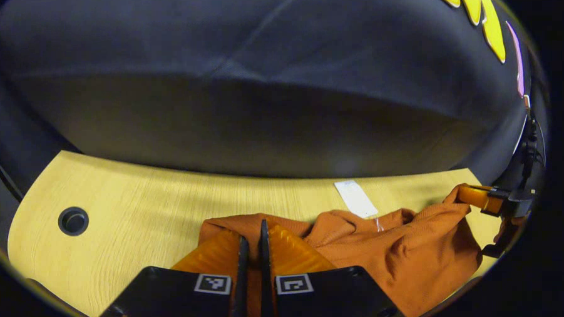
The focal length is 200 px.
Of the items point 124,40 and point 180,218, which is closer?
point 124,40

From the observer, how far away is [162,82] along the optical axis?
0.505 feet

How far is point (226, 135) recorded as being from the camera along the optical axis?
8.72 inches

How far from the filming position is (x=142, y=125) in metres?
0.192

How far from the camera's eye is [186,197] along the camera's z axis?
0.236 metres

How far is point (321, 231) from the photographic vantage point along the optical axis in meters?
0.212

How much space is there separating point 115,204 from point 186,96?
0.627 feet

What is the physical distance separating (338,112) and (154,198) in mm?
258

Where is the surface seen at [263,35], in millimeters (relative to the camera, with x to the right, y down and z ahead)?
(-13, -118, 140)

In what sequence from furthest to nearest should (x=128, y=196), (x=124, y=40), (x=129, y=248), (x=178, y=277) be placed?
(x=128, y=196) > (x=129, y=248) > (x=124, y=40) > (x=178, y=277)

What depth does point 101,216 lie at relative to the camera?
0.169 metres

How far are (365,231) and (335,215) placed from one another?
53mm

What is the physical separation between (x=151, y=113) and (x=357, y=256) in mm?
297

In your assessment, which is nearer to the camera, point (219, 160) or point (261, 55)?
point (261, 55)

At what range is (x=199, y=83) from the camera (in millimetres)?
163

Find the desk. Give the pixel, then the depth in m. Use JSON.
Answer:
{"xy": [136, 217], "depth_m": 0.190}

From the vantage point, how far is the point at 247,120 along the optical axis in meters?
0.205

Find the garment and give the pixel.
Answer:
(412, 251)

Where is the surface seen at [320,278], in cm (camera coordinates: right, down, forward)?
(1.8, 5.9, 7.1)
